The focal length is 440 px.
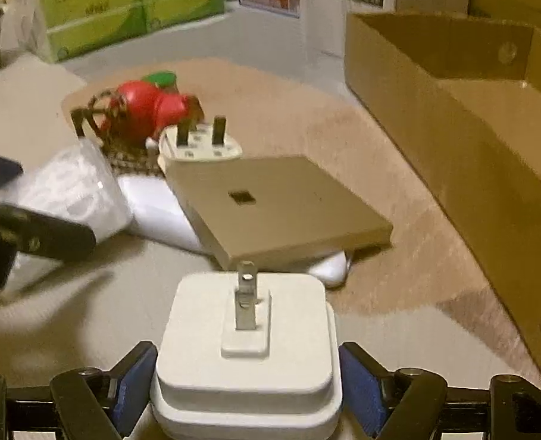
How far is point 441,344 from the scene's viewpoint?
0.576ft

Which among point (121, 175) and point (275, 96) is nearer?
point (121, 175)

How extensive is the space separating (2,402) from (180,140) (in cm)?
20.4

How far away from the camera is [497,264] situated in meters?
0.192

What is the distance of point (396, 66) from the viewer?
26.7 cm

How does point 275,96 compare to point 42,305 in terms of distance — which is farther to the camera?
point 275,96

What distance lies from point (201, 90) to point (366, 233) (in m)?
0.236

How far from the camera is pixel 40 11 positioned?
434 mm

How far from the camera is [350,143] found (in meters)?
0.302

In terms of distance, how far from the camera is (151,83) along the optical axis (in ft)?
0.976

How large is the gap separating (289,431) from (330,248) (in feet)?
0.321

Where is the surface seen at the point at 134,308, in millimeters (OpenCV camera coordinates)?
(-62, 40, 193)

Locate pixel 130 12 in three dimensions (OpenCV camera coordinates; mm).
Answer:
(-175, -268, 505)

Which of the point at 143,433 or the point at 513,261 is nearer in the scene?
the point at 143,433

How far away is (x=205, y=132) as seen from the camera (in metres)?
0.273

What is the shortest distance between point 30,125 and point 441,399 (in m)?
0.383

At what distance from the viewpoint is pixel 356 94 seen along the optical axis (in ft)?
1.170
